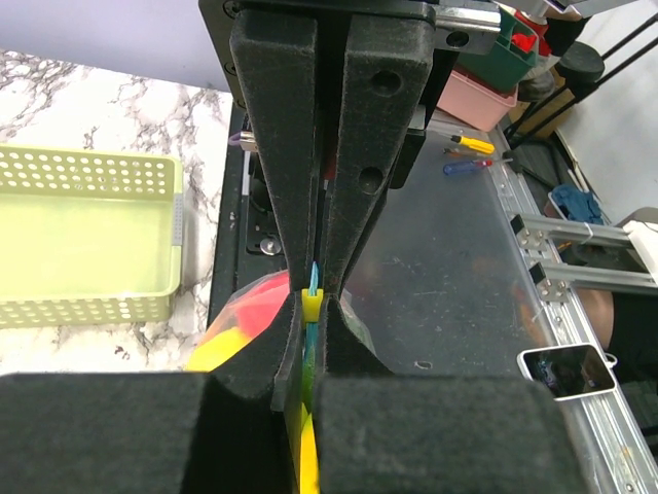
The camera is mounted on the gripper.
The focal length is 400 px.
Please tell me the depth of pixel (640, 380) as seen from the camera.
36.1 inches
Of pixel (622, 141) and pixel (197, 295), is the latter farther from the camera?
no
Depth to pixel (556, 68), please.
74.7 inches
I want to know how far pixel (553, 26) is from the camera.
50.2 inches
